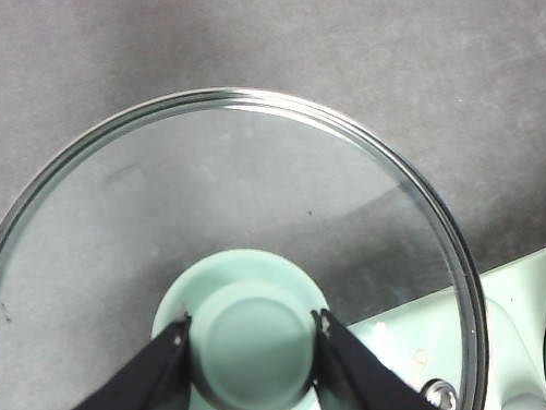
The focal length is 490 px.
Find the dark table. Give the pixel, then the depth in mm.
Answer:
[225, 23], 413 mm

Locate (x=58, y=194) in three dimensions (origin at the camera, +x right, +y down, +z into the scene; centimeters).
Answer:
(-6.4, -0.3, 14.6)

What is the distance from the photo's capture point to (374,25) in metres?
0.424

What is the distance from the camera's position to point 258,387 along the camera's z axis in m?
0.104

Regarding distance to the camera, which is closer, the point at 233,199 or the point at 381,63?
the point at 233,199

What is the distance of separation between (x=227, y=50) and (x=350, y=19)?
0.109 metres

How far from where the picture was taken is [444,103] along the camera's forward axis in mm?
413

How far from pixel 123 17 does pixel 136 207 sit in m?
0.163

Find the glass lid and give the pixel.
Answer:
(225, 275)

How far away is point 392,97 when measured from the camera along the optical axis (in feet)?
1.346

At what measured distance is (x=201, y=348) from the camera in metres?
0.105

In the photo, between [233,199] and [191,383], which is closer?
[191,383]

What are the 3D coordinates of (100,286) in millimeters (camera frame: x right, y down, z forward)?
(-124, 59, 353)

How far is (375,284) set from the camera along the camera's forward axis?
1.199ft

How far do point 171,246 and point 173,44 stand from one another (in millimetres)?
169

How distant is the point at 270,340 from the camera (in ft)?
0.350

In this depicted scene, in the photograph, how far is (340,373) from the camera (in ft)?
0.301

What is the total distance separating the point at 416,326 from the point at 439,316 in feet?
0.042

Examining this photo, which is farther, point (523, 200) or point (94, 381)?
point (523, 200)
